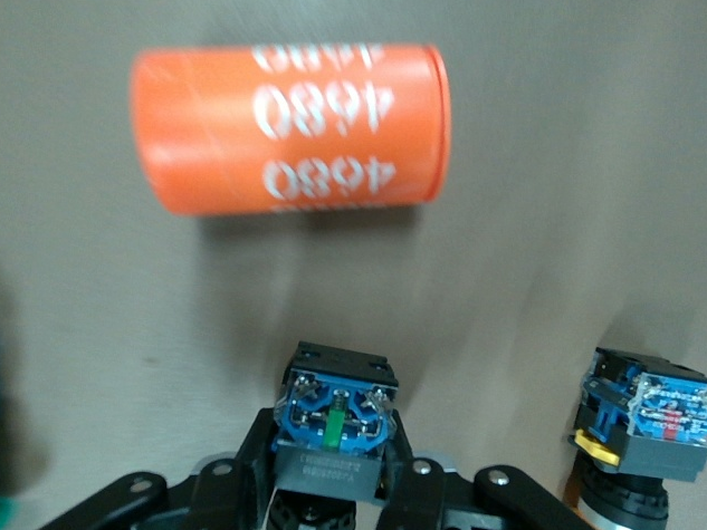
closer one? the button at (333, 413) / the spot at pixel (183, 304)
Answer: The button at (333, 413)
Between the spot at pixel (70, 20) and the button at (333, 413), how far is it?
Answer: Approximately 0.152 meters
From this vantage point, how far off is the spot at pixel (183, 329)?
Answer: Approximately 0.159 meters
